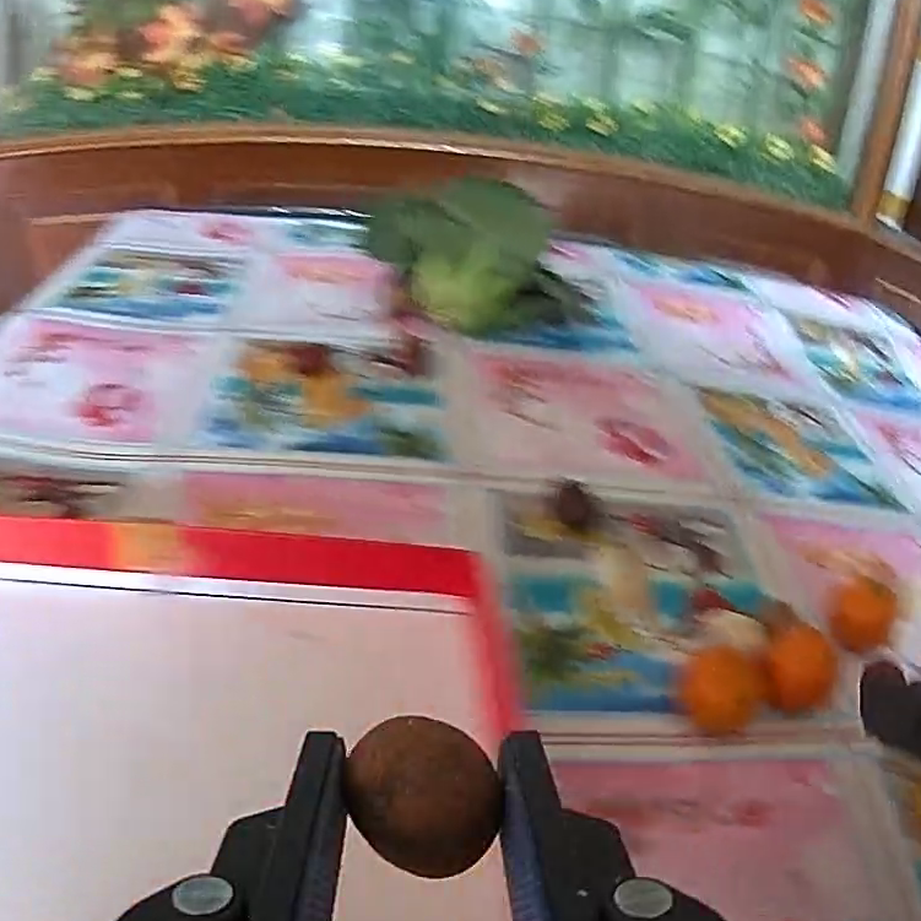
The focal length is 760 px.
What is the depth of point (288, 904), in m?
0.076
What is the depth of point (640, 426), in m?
0.417
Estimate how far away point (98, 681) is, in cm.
23.9
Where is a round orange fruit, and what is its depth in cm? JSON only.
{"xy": [720, 686], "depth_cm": 24.5}
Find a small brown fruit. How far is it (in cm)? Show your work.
Location: (421, 790)
Opposite edges: (364, 735), (483, 854)
Apparent size = sqrt((483 - 364)**2 + (854 - 735)**2) = 168 px
Real size ~ 2.5 cm
Distance = focal length * real size / apparent size = 760 * 2.5 / 168 = 11.3 cm
